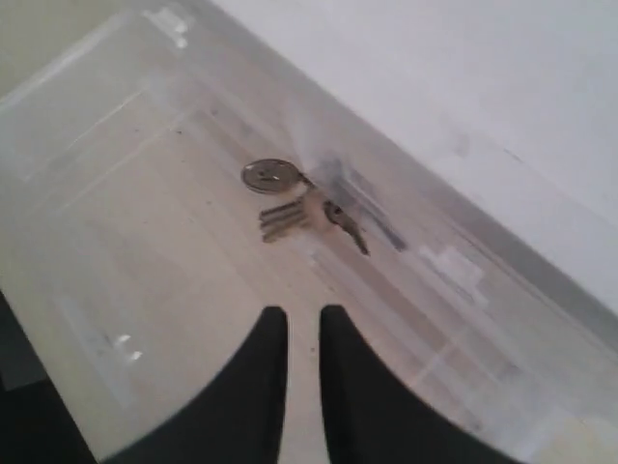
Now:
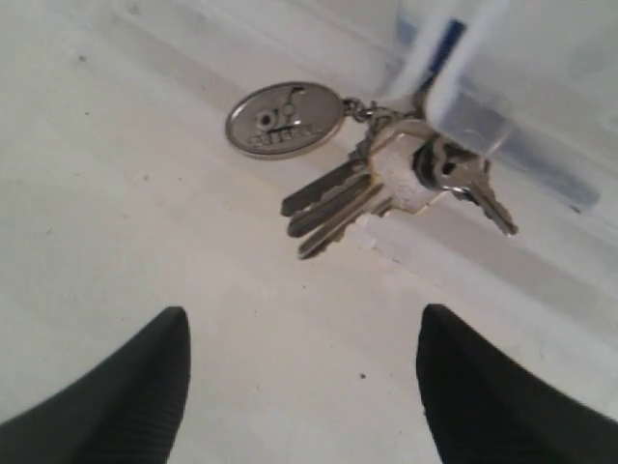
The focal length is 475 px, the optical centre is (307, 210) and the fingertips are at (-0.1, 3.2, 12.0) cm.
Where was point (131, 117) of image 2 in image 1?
[202, 167]
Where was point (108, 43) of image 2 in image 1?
[197, 127]
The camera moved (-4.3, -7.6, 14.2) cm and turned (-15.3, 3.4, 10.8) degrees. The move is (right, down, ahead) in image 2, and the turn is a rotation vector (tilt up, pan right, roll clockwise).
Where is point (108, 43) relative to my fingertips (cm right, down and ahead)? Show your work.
Match in image 1: (197, 127)
Lens distortion: small
With the camera's turn undone = (197, 127) rotated by (15.3, -3.4, -10.8) degrees = (129, 13)
Parallax in y = 13 - 43 = -30 px
Pixels from centre = 13 - 210 = -197 px
Depth = (focal length * move down - pixels from centre * move ahead) / parallax = (475 * (-7.6) - (-197) * 14.2) / (-30) = (-3610 - (-2797.4)) / (-30) = -812.6 / (-30) = 27.1 cm
Right of the camera = (x - centre x) * depth / focal length = (108 - 307) * 27.1 / 475 = -11.4 cm
Down from the camera = (y - centre y) * depth / focal length = (43 - 210) * 27.1 / 475 = -9.5 cm
Offset = (right, down, depth) - fingertips = (-11.4, -9.5, 27.1) - (-0.1, 3.2, 12.0) = (-11.3, -12.7, 15.1) cm
Between the fingers? no
